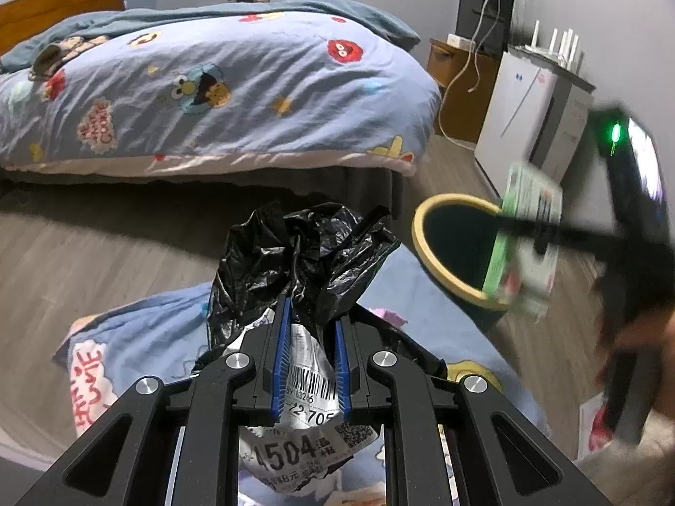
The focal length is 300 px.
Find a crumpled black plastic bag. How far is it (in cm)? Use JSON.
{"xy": [298, 259], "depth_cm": 13.3}
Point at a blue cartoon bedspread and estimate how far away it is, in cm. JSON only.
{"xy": [153, 346], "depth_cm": 26.1}
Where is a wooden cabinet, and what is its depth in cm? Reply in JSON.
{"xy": [464, 108], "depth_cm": 126.7}
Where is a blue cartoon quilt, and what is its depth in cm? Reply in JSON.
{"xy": [196, 80], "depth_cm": 55.1}
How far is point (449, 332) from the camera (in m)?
0.304
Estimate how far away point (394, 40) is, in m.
0.636
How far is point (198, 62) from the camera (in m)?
0.544
